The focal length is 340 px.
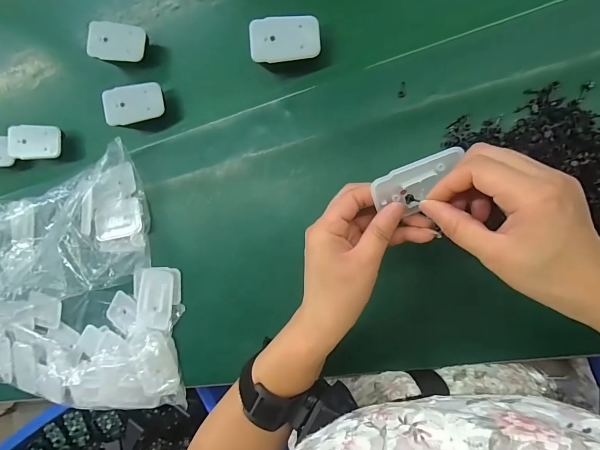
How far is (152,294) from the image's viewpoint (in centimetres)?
40.7

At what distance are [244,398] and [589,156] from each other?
0.34 m

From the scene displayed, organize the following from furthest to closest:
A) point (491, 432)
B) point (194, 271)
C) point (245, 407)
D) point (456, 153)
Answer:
point (194, 271)
point (245, 407)
point (456, 153)
point (491, 432)

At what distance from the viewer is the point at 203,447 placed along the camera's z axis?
29.5cm

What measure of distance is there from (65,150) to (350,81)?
380 millimetres

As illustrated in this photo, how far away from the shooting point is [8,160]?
1.504 ft

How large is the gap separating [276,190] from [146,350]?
0.24 metres

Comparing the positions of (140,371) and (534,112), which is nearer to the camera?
(534,112)

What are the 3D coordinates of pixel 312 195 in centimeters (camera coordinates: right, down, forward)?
(1.3, -3.1, 36.5)

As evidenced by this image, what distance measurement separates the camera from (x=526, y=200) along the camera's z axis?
194mm

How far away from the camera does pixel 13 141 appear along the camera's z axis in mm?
434

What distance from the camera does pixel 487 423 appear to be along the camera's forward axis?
0.19m

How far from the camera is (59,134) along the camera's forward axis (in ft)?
1.45

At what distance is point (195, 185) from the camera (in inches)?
15.54

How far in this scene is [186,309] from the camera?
0.41 meters

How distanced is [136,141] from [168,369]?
27.7 cm

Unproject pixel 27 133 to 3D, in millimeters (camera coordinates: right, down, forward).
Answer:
(-343, -116, 431)

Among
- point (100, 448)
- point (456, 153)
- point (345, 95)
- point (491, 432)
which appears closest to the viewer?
point (491, 432)

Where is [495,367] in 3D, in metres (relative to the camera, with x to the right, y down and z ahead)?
(0.176, 0.128, 0.309)

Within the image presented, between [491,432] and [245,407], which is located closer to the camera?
[491,432]

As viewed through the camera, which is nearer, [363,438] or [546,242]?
[546,242]

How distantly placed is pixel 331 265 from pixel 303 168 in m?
0.15

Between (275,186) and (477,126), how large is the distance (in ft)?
0.67
